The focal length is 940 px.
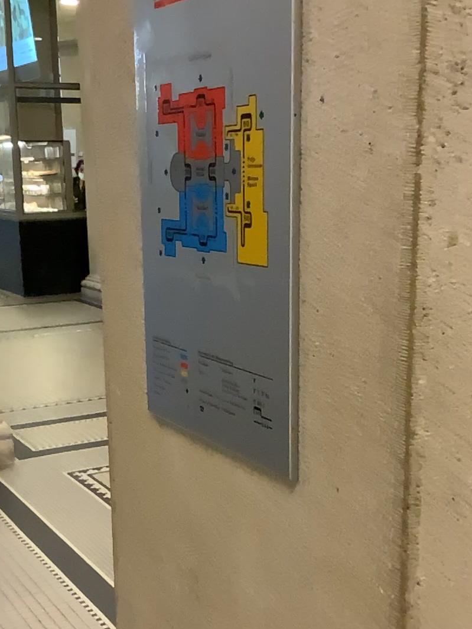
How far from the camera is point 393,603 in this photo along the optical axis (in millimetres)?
1067

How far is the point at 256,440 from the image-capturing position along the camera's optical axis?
1.27 m

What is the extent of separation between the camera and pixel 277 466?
1229 mm

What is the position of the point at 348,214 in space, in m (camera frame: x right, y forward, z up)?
(0.13, 1.08, 0.11)

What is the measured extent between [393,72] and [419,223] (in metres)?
0.15

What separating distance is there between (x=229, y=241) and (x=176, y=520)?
0.51 meters

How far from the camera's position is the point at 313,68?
3.61 feet

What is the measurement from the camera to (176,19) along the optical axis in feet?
4.46

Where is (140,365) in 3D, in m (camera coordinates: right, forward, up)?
(-0.16, 1.58, -0.09)

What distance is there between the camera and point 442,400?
3.42 ft

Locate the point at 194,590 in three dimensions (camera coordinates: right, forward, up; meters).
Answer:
(-0.07, 1.50, -0.45)

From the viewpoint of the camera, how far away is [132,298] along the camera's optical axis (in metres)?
1.59

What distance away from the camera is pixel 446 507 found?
1068 mm

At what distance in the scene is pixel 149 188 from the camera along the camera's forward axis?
1.50 metres
